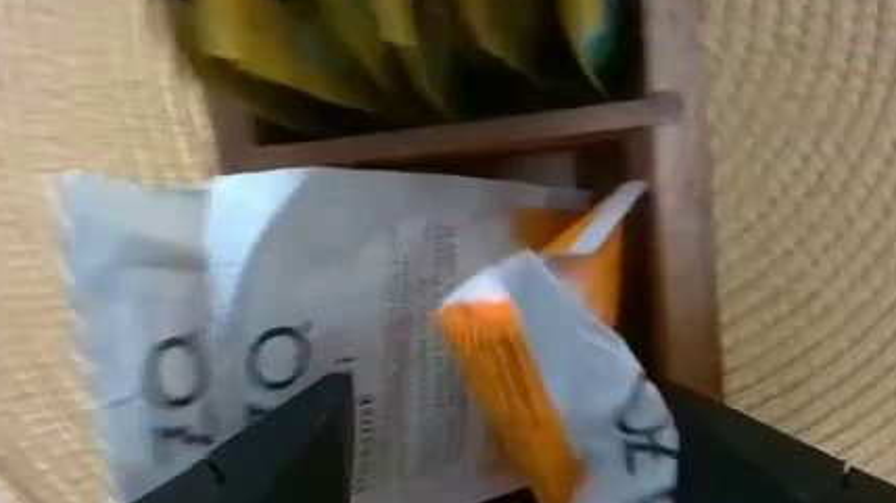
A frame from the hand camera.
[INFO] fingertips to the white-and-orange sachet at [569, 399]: 17 millimeters
